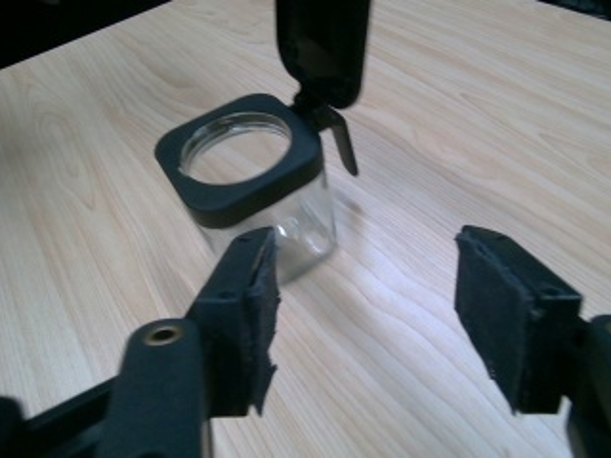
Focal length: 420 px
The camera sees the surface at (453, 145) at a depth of 30.5 centimetres.
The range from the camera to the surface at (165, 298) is 26.0 centimetres.
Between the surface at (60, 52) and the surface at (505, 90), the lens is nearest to the surface at (505, 90).
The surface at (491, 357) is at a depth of 8.2 centimetres.
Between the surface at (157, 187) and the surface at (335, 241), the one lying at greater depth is the surface at (157, 187).
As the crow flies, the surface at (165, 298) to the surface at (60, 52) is 41.3 centimetres.
